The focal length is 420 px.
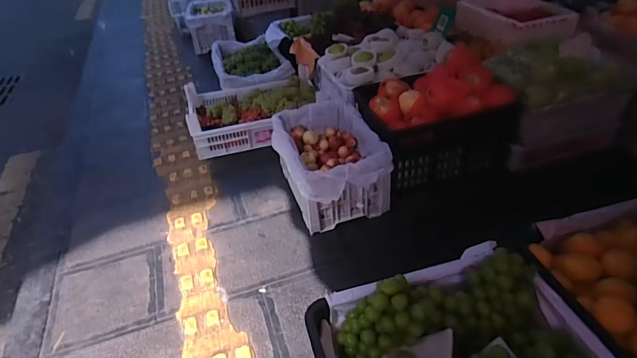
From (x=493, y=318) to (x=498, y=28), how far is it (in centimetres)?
130.6

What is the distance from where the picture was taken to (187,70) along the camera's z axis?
243.1 cm

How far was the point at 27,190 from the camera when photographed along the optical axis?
1863mm

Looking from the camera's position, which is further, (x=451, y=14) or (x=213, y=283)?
(x=451, y=14)

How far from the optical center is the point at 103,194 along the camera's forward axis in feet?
5.216

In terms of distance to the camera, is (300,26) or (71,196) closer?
(71,196)

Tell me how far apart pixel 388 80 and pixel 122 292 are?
1.107 meters

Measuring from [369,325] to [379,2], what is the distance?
6.293 feet

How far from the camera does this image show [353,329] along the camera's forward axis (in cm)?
80.3

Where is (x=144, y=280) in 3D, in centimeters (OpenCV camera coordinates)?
(-52.0, 30.4, 125.0)

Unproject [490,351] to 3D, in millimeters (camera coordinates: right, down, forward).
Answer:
(301, 303, 732)

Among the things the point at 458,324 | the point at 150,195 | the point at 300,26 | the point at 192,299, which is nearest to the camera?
the point at 458,324

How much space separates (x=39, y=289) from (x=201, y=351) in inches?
23.50

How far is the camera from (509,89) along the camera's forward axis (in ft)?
4.655

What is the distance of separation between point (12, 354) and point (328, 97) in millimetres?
1297

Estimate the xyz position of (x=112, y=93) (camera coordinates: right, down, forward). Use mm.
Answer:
(-1144, -472, 2319)

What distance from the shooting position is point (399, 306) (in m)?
0.751

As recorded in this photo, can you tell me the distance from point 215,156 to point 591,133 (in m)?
1.430

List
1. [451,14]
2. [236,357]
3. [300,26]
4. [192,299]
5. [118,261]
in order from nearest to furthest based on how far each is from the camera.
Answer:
1. [236,357]
2. [192,299]
3. [118,261]
4. [451,14]
5. [300,26]

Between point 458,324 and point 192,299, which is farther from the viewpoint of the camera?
point 192,299

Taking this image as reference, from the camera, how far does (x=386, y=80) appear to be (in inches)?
59.31

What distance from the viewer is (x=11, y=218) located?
5.701 ft

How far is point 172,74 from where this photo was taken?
2.407m
